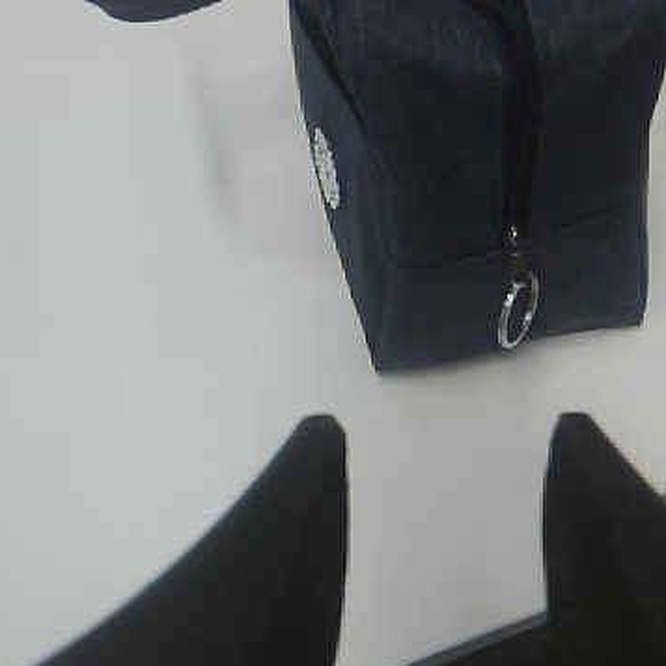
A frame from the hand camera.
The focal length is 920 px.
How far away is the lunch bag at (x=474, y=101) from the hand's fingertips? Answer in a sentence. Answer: The gap between the jaw tips and the lunch bag at (x=474, y=101) is about 15.4cm.
